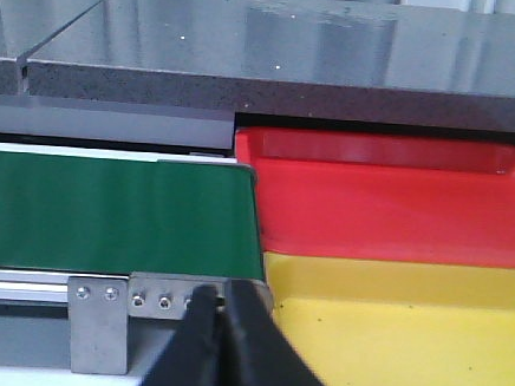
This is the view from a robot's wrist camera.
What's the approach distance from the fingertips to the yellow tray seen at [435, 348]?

Looks like 220 millimetres.

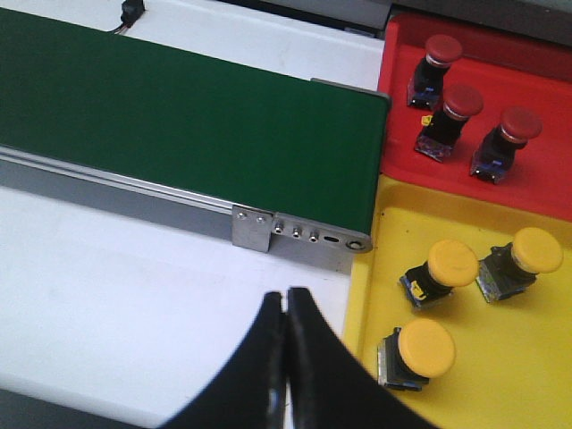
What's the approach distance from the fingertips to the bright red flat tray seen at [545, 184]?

Looks like 348 millimetres.

